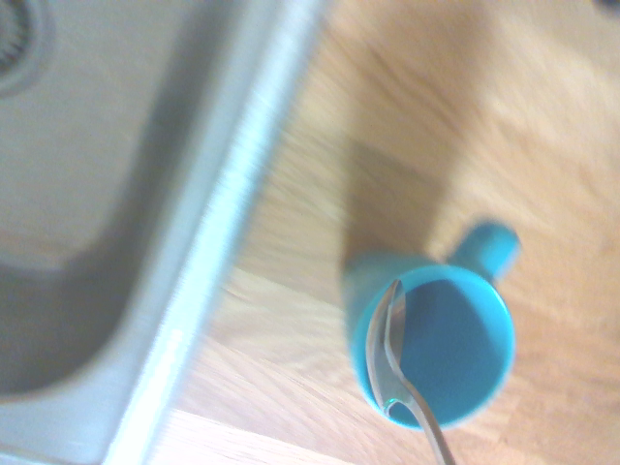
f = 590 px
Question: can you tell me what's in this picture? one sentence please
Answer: a blue mug with a metal spoon at its rim stands on a wooden counter next to a metal sink.

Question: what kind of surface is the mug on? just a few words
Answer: a light wooden countertop

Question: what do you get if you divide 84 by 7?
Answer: 84 divided by 7 is 12.

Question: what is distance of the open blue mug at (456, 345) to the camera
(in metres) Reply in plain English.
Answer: The open blue mug at (456, 345) has a depth from the camera of 0.330 m.

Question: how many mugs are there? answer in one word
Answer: one

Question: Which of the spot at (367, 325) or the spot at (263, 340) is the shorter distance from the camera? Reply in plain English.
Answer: Between the spot at (367, 325) and the spot at (263, 340), the lens is nearest to the spot at (367, 325).

